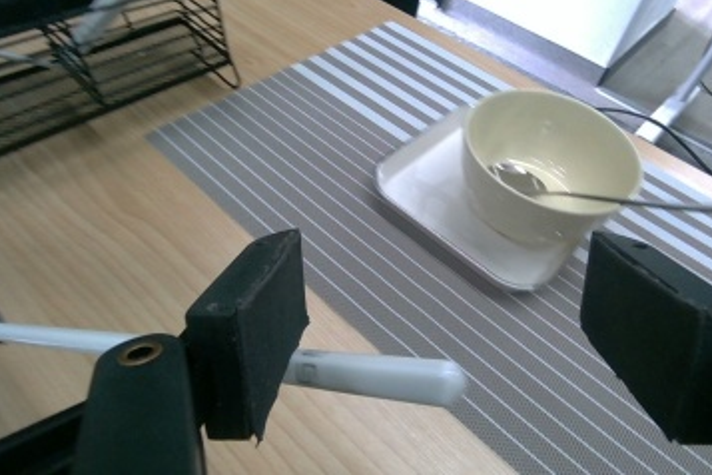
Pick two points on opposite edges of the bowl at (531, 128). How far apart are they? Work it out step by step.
Actual size ≈ 11.8 cm
Edges: (478, 101), (599, 223)
Size in the image = sqrt((599 - 478)^2 + (223 - 101)^2) = 172 px
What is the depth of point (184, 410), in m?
0.052
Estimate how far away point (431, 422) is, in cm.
23.8
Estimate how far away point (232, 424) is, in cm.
6.9
